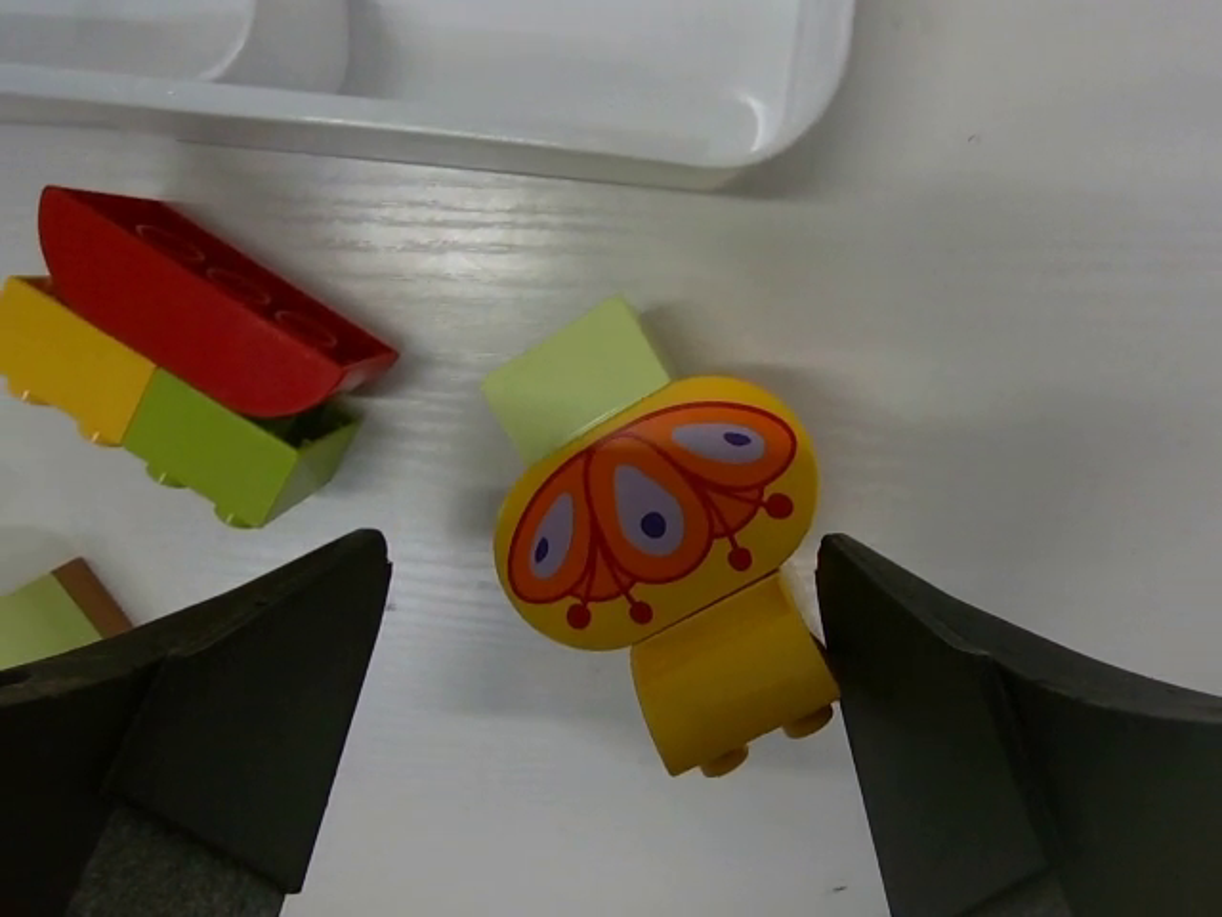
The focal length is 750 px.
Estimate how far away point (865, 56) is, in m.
0.149
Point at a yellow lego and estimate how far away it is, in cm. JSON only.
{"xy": [62, 363], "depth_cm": 14.3}
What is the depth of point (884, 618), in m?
0.111
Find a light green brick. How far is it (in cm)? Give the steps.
Position in the image: (596, 367)
Endpoints: (500, 423), (647, 337)
Span in the image = sqrt((647 - 500)**2 + (423 - 337)**2) = 170 px
Real span ~ 3.2 cm
Distance = focal length * real span / span in the image = 750 * 3.2 / 170 = 14.1 cm
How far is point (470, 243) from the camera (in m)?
0.162
